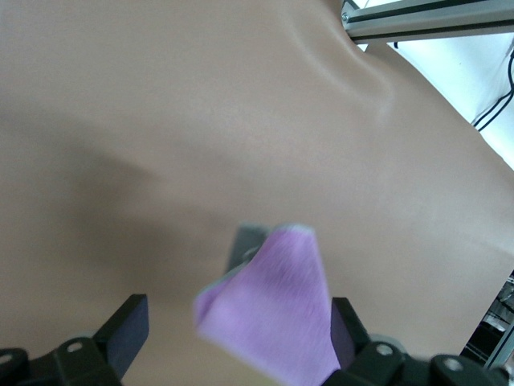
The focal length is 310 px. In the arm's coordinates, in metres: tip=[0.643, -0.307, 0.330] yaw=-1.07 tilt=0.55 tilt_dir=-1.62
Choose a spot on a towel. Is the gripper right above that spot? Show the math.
Towel: pixel (273, 314)
Going straight down, the gripper lands at: (143, 168)
Gap right in the picture ~ 0.037 m
Gap up in the picture ~ -0.037 m
Picture right, in the arm's axes = (cos(yaw), sin(yaw)) = (cos(-1.07), sin(-1.07)) = (0.480, -0.877)
Picture up, in the arm's axes = (-sin(yaw), cos(yaw)) = (0.877, 0.480)
Move = gap right * picture right + gap up * picture up = 0.037 * (0.480, -0.877) + (-0.037) * (0.877, 0.480) = (-0.015, -0.050) m
Target = tip + move = (0.643, -0.307) + (-0.015, -0.050) = (0.628, -0.357) m
Distance to move = sqrt((-0.015)**2 + (-0.050)**2) = 0.052 m
Lined up (within 0.02 m)? 0.052 >= 0.02, so no
